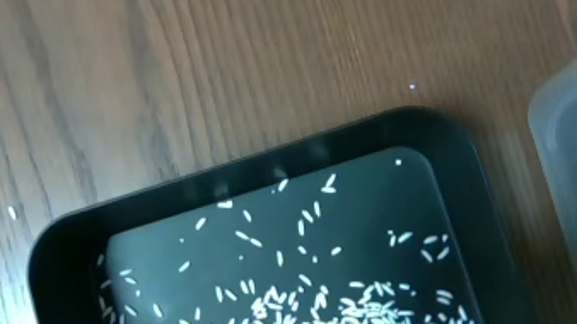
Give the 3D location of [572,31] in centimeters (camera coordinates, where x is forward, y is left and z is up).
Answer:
(25.8, -12.6, 5.8)

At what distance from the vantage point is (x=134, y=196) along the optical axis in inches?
9.29

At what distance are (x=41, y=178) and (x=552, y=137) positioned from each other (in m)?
0.239

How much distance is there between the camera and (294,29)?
0.266m

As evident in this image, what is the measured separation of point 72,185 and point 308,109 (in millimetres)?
120

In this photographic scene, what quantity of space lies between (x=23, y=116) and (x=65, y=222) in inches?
2.91

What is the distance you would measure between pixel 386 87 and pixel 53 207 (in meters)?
0.170

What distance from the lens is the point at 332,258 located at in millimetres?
251

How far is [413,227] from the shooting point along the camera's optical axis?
25.0 cm

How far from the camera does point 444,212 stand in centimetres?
25.0

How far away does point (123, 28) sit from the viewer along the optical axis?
0.272m

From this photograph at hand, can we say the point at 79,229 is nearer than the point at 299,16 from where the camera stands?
Yes

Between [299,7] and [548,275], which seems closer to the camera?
[548,275]

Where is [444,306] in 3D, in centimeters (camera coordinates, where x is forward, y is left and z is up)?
(24.5, -6.8, -6.4)

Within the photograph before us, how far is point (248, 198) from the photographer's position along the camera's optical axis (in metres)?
0.256

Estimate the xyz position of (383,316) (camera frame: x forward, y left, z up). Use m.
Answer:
(0.247, -0.042, -0.069)

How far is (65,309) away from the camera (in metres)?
0.237

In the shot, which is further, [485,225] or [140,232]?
[140,232]

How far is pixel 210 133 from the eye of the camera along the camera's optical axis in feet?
0.863

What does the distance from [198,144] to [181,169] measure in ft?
0.048

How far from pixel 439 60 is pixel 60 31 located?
18.4 centimetres
